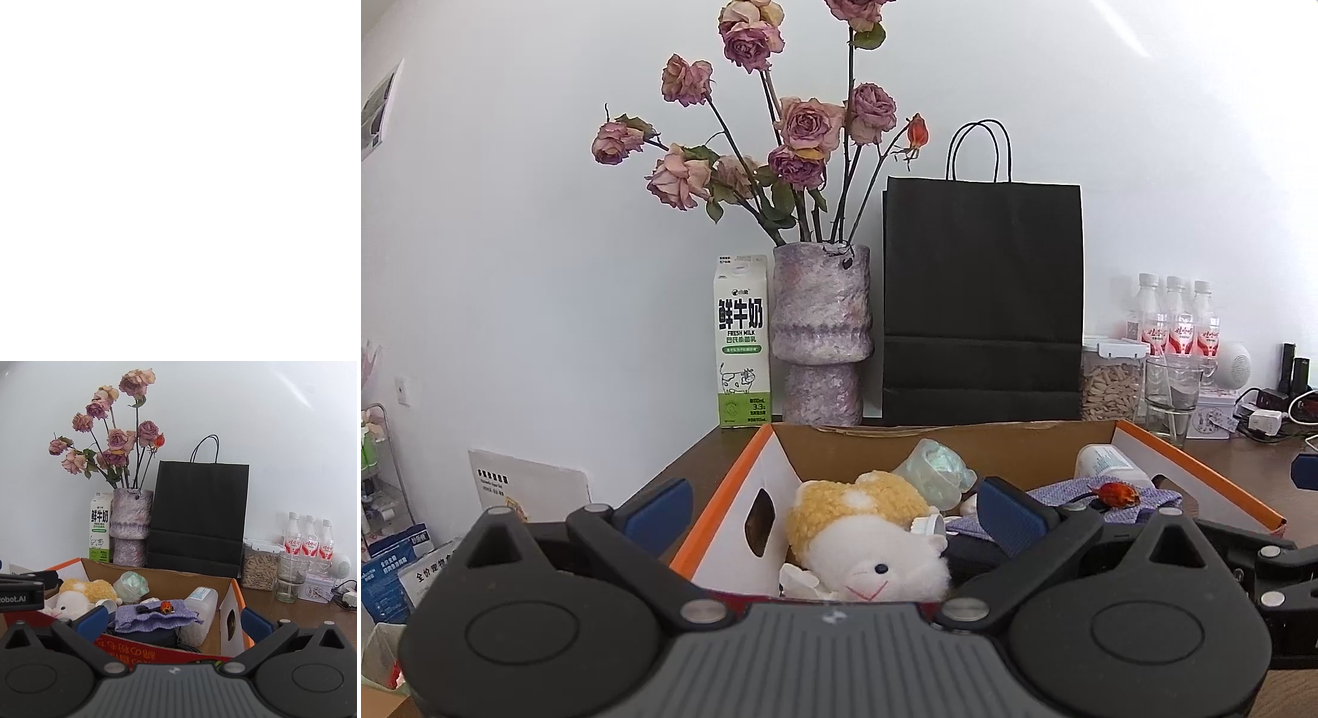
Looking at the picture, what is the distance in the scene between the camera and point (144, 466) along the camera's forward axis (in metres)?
0.64

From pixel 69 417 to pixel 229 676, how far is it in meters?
1.05

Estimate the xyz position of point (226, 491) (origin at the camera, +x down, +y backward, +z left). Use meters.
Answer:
(-0.125, -0.508, -0.121)

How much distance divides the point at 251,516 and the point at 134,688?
0.62m

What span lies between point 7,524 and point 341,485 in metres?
1.62

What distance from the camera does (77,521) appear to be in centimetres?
76.2

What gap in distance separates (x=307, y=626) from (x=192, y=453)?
542 millimetres

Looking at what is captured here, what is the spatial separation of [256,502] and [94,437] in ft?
2.09

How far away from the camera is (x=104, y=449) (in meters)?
0.69

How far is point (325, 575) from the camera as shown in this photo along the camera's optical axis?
0.48 m

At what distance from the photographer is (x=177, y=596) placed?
387mm

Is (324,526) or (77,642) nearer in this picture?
(77,642)

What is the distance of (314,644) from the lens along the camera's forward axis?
0.193 ft

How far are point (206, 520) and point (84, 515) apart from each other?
50.1 centimetres

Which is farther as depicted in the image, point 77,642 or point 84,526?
point 84,526

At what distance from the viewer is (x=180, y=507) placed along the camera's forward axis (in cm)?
54.8

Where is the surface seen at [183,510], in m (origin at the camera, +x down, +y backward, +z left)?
(-0.076, -0.547, -0.014)

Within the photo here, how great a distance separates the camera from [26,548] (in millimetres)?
874

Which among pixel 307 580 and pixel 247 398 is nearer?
pixel 307 580

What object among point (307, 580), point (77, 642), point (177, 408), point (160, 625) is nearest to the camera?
point (77, 642)

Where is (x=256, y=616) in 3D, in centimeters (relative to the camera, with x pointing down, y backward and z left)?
(4.4, -10.7, -4.6)

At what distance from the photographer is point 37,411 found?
30.26 inches

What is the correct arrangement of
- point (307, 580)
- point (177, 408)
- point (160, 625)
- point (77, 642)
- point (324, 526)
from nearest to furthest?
point (77, 642) → point (160, 625) → point (307, 580) → point (324, 526) → point (177, 408)
